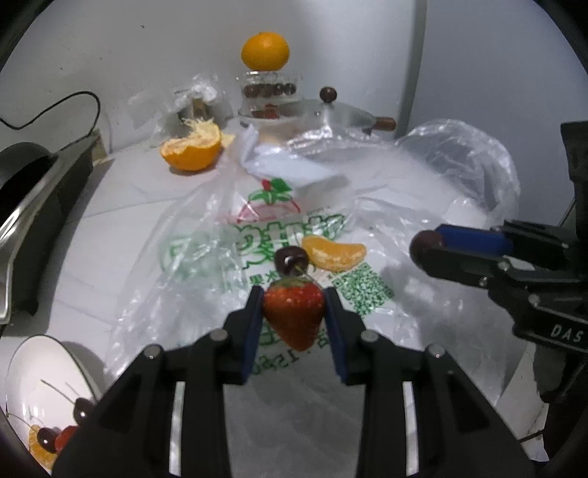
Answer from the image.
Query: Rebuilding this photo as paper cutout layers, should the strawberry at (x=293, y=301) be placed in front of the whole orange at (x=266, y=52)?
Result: Yes.
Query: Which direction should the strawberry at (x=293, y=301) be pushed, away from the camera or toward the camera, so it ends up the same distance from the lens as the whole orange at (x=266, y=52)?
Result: Away from the camera.
